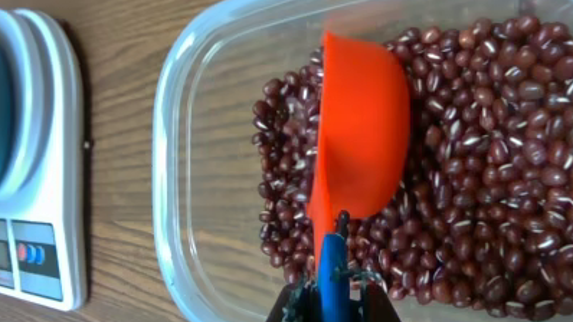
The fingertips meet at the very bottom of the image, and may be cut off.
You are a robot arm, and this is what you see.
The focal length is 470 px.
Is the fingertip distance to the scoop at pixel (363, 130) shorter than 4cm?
no

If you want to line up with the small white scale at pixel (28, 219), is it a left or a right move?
left

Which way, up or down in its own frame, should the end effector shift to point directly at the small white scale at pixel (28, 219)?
down

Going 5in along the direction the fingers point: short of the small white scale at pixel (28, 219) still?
yes

